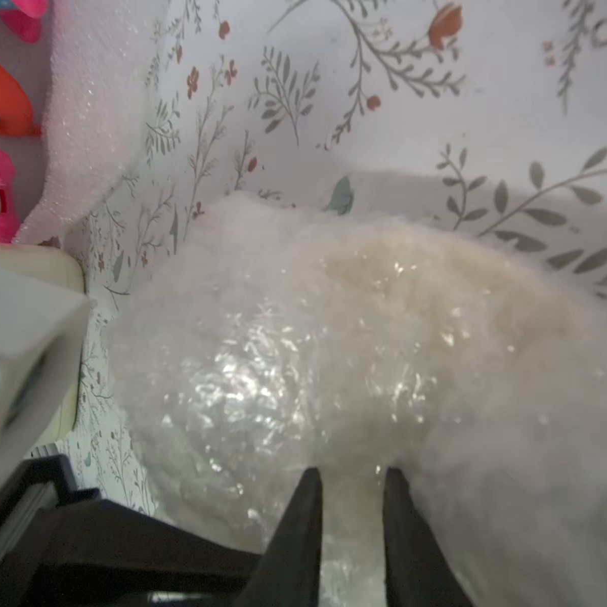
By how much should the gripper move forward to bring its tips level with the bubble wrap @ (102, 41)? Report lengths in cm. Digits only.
30.0
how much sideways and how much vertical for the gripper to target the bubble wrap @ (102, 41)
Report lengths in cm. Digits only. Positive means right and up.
[-22.6, 14.4]
